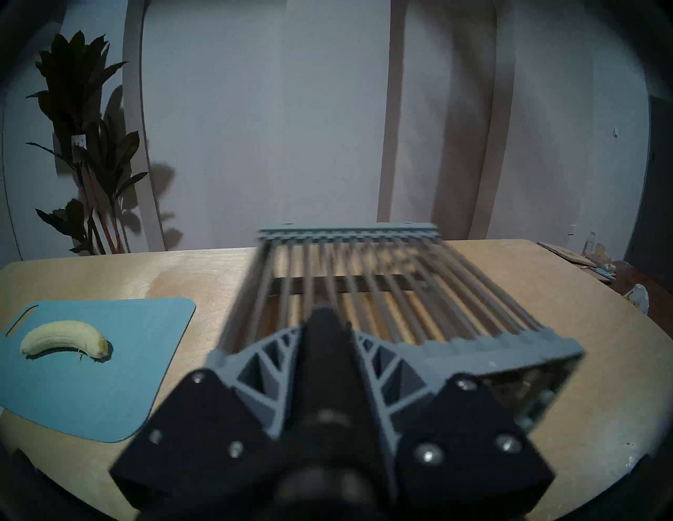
<question>The spot at (443, 121) vs the spot at (298, 70): is the first one nearer the camera?</question>
<answer>no</answer>
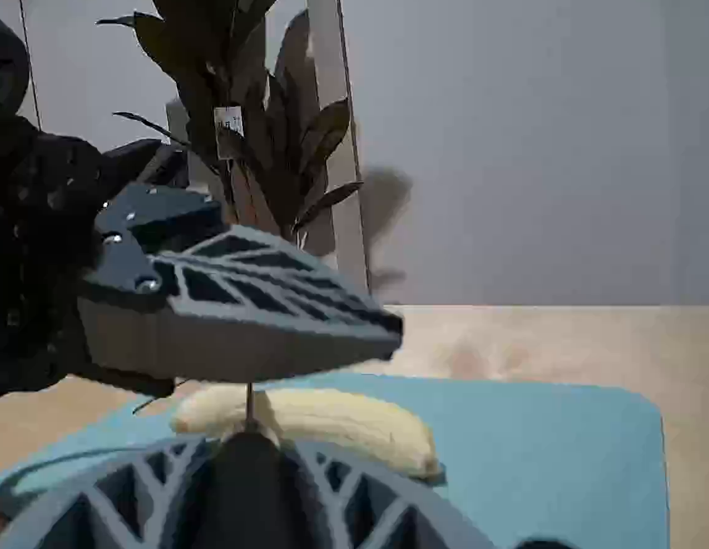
<question>The spot at (185, 336) vs the spot at (583, 313): is the first one nearer the camera?</question>
<answer>yes</answer>
